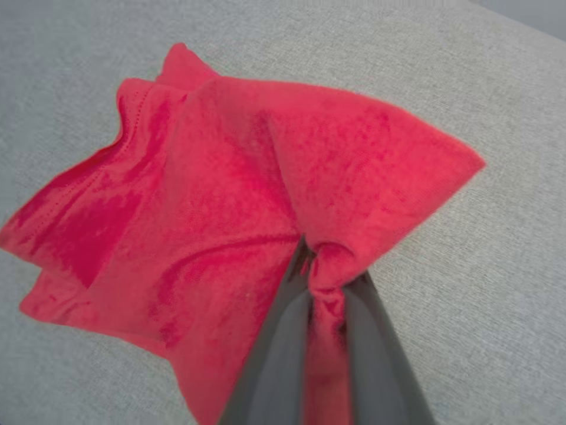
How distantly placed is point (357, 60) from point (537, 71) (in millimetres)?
154

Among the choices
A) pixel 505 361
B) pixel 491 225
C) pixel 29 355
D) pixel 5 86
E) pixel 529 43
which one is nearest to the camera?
pixel 505 361

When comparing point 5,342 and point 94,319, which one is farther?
point 5,342

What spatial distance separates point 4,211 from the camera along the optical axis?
0.740 feet

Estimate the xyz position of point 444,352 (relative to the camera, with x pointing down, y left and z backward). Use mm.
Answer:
(82, -94, -159)

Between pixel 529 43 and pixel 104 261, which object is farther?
pixel 529 43

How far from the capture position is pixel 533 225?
17.2 cm

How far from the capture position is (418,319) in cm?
16.5

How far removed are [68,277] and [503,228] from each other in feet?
0.87

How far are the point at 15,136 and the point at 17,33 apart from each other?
112mm

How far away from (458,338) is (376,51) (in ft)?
0.72

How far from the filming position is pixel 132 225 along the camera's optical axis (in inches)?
6.81

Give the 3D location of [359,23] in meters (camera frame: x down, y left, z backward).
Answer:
(-0.161, -0.065, -0.239)

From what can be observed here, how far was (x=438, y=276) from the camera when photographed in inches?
6.69

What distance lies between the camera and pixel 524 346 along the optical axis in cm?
15.4

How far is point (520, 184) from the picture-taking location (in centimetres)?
18.1

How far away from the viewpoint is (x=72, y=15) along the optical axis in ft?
0.89

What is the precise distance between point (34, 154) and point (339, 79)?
0.24 metres

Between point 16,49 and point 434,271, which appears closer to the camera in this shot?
point 434,271

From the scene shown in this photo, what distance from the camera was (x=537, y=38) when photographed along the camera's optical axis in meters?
0.23

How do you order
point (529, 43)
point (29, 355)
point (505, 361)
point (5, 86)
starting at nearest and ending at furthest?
point (505, 361) → point (29, 355) → point (529, 43) → point (5, 86)

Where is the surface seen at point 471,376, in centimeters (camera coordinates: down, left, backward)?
(9.5, -10.8, -15.4)

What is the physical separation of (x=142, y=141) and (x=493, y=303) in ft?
0.77
